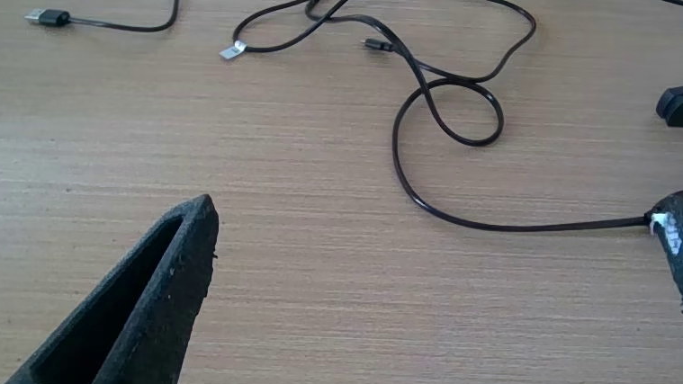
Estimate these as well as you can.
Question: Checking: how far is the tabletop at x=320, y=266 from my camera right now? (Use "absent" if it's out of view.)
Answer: 0.308 m

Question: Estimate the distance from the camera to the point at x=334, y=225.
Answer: 0.325 m

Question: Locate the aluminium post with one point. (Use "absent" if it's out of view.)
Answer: absent

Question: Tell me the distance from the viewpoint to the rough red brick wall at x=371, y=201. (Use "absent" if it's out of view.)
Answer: absent

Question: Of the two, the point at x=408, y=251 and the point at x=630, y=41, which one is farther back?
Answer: The point at x=630, y=41

